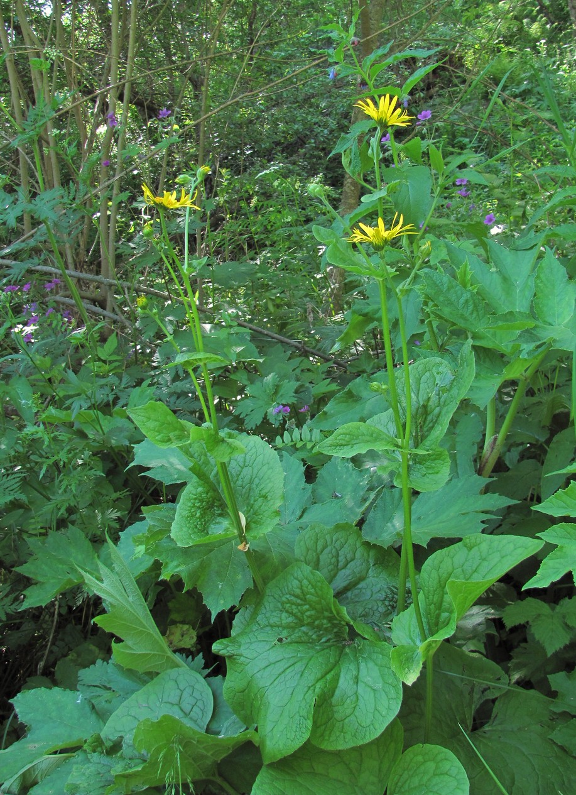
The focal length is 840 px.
[request] Estimate, in the real 3D scene, the distance from the basal leaf rosette at pixel column 308, row 671 to the yellow daisy-like flower at pixel column 380, row 233. [cm] A rough figure will do. Digits only.
[reply] 44
[request] Could you check which is nearer to the camera, the spot at pixel column 468, row 633 or the basal leaf rosette at pixel column 308, row 671?
[reply] basal leaf rosette at pixel column 308, row 671
[request] What's the camera's distance to the spot at pixel column 321, row 658 (cm)? A rough figure will do. Digits only.
[reply] 86
